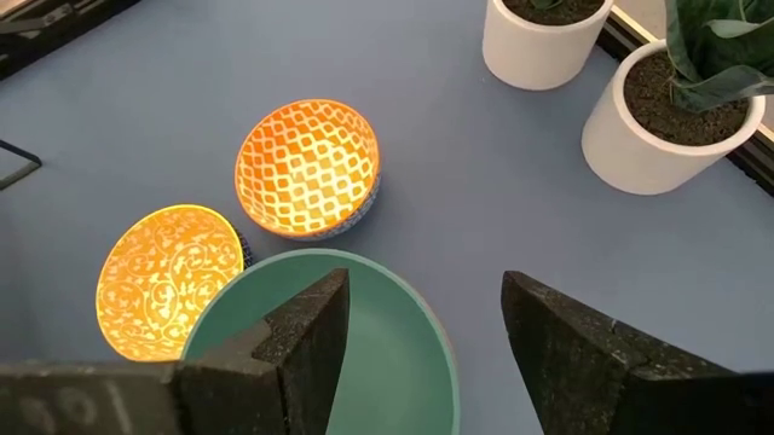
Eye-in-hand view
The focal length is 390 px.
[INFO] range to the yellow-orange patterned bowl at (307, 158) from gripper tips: 281 millimetres
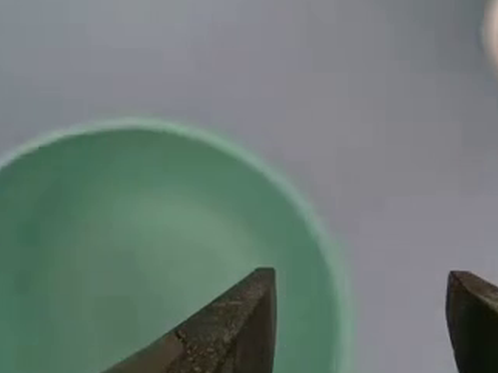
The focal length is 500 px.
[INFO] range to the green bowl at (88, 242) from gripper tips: 159 millimetres
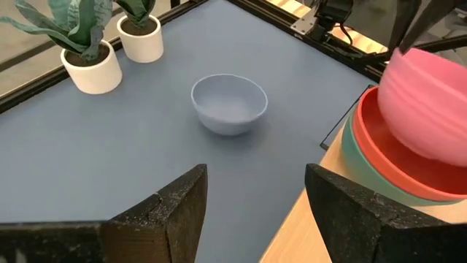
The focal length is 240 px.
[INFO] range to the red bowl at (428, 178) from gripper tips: 274 millimetres
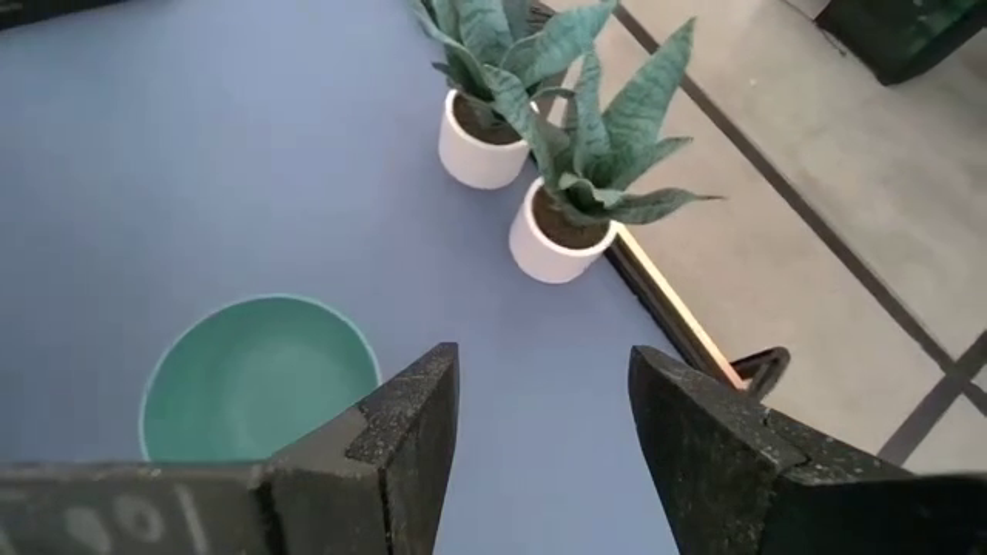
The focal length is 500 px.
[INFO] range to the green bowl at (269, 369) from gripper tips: 337 millimetres
